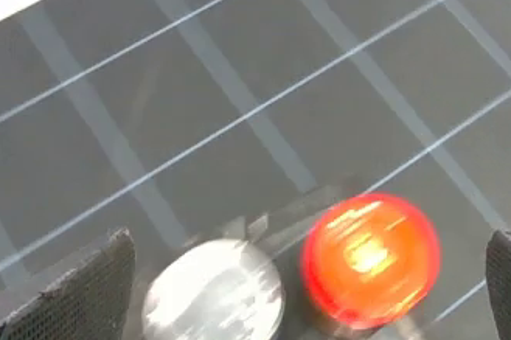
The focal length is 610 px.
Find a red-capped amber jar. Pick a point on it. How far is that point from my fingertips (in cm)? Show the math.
Where the fingertips would meet: at (309, 250), depth ~ 14.9 cm
Red-capped amber jar: at (371, 249), depth ~ 31.8 cm
Forward = object depth - fingertip depth = 31.8 - 14.9 = 16.9 cm
Right of the fingertips ~ 2.9 cm
Down from the fingertips ~ 2.0 cm
Total distance = sqrt(forward**2 + right**2 + down**2) = sqrt(16.9**2 + 2.9**2 + 2.0**2) = 17.3 cm
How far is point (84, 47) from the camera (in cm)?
50.4
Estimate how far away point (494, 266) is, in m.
0.146
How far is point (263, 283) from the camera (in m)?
0.295
